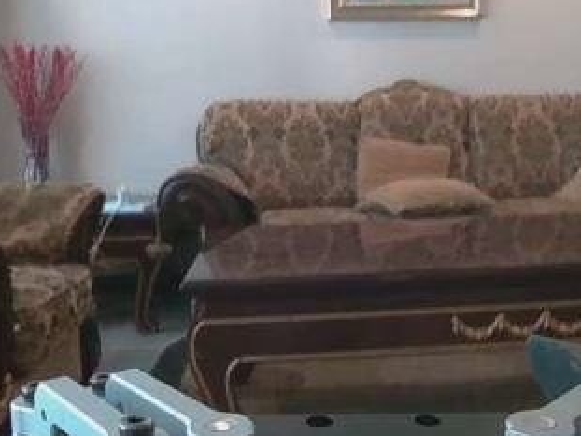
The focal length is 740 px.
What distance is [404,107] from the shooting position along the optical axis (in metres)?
3.537

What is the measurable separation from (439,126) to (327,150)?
561 mm

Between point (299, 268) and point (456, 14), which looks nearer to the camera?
point (299, 268)

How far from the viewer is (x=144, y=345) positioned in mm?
2734

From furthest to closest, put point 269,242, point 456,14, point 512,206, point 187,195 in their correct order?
point 456,14 → point 512,206 → point 187,195 → point 269,242

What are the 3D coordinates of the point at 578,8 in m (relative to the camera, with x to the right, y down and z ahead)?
(1.515, -1.103, 3.755)

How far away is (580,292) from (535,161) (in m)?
1.871

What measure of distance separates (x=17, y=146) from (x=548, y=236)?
273.9 cm

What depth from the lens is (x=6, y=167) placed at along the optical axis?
12.351 ft

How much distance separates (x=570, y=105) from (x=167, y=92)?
2013 millimetres

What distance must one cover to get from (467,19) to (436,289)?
244.3cm

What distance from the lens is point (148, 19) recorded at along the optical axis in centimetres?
370.7

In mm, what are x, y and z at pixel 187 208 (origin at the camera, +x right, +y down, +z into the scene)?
(-399, -40, 2905)

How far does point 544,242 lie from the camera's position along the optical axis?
1.954 metres

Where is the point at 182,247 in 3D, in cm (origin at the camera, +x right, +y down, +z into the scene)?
(-44.6, 12.0, 308.7)

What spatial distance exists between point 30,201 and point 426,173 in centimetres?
180.9

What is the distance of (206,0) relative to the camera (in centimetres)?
370.4

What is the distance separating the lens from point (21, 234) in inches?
89.34

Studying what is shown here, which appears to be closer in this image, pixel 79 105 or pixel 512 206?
pixel 512 206

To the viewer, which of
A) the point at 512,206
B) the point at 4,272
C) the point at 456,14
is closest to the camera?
the point at 4,272

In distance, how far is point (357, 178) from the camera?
135.22 inches

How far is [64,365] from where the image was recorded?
2.161 metres

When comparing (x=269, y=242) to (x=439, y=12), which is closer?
(x=269, y=242)
